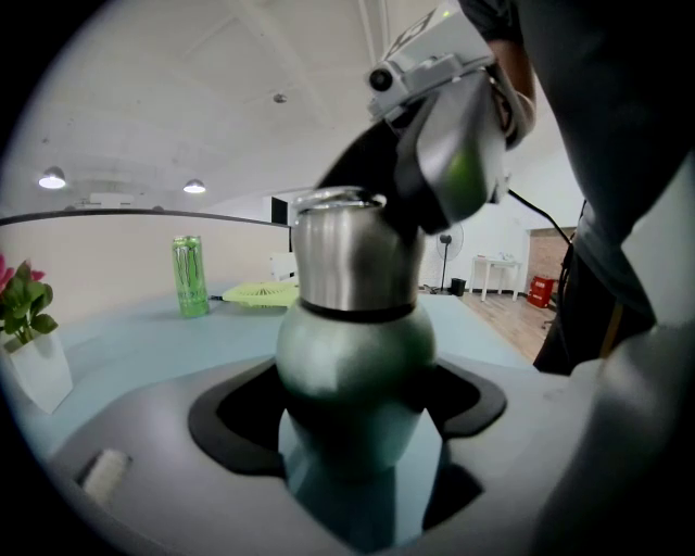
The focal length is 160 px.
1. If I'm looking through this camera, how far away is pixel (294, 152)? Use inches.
It's about 120.9 in away.
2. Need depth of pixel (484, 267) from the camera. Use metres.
Roughly 2.737 m.
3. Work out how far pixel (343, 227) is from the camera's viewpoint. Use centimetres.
Close to 6.2 cm.
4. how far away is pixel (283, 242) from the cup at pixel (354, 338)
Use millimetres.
They're about 1074 mm apart.
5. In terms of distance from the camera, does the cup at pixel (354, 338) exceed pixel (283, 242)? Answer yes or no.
no
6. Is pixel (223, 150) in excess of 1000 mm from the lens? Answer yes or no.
yes
